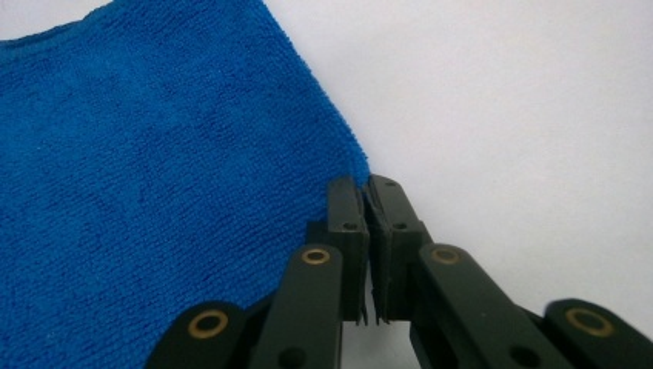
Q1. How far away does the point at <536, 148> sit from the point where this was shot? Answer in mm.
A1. 127 mm

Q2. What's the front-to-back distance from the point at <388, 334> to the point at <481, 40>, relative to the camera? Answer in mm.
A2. 47 mm

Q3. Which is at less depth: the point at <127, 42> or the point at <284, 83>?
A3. the point at <284, 83>

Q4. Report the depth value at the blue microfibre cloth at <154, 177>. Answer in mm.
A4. 112 mm

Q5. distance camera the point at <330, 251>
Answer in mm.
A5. 72 mm

